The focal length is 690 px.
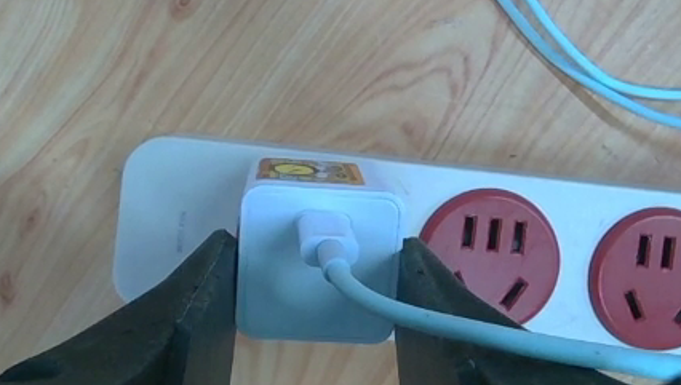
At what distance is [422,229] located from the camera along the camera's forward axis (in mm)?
175

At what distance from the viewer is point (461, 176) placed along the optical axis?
175mm

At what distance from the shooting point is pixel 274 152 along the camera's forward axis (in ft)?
0.570

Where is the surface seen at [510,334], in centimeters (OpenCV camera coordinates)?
(2.2, 1.8, 9.1)

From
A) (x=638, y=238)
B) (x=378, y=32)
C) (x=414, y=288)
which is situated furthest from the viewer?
(x=378, y=32)

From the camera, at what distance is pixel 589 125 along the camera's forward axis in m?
0.204

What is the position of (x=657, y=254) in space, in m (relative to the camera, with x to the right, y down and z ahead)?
(0.080, 0.016, 0.177)

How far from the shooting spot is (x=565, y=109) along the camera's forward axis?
203 millimetres

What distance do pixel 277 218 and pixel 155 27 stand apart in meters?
0.089

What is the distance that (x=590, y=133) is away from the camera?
0.204m

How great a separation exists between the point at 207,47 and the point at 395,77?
55 millimetres

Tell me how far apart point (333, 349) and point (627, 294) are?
8.2 cm

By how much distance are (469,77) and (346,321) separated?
0.094m

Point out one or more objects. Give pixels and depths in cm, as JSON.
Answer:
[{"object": "strip", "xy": [160, 192], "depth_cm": 16.9}, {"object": "plug", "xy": [274, 296], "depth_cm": 13.5}]

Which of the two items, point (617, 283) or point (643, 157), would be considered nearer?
point (617, 283)

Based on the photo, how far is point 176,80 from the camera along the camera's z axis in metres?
0.195

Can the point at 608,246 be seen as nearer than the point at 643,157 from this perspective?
Yes

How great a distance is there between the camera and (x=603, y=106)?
0.668 ft
